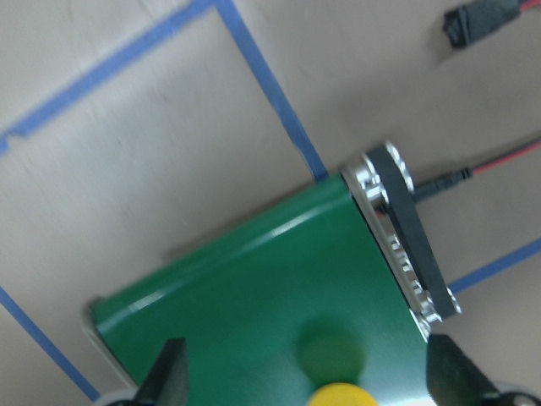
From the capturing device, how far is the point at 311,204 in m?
0.20

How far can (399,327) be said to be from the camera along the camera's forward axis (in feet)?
0.69

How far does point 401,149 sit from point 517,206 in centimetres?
9.1

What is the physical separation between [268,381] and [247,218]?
10.1cm

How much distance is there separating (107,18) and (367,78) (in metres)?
0.16

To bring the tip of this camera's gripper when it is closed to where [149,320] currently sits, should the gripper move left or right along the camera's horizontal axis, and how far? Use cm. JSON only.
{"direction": "left", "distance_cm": 7.8}

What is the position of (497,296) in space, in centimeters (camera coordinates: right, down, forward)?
(16.2, 6.8, 28.3)

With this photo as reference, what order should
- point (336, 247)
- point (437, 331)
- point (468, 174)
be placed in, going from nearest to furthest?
point (336, 247), point (468, 174), point (437, 331)

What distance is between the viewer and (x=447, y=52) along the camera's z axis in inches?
9.24

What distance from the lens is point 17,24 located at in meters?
0.23

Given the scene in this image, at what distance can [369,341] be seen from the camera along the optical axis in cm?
21.3

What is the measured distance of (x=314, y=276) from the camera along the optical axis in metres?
0.20

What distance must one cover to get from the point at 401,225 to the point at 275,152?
9.5 centimetres

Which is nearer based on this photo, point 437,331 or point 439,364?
point 439,364

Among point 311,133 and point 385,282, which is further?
point 311,133

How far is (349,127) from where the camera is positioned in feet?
0.81

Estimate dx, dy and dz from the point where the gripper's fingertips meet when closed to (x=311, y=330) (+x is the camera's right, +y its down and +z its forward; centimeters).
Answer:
(0.8, 1.0, 5.0)

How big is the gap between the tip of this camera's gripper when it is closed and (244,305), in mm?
52

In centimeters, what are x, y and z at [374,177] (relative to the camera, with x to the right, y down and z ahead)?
(4.9, -1.2, 19.0)

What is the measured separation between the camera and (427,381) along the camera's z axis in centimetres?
14.5

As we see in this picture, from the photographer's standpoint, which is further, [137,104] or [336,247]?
[137,104]

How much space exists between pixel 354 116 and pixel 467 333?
185mm

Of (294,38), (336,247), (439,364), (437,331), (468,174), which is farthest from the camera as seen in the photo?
(437,331)

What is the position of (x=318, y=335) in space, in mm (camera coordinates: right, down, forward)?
(24, 72, 211)

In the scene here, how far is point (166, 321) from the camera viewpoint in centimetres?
20.7

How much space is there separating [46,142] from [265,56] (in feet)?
0.50

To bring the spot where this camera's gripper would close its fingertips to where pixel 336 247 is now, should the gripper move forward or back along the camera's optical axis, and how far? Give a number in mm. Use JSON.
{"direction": "forward", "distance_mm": 35}
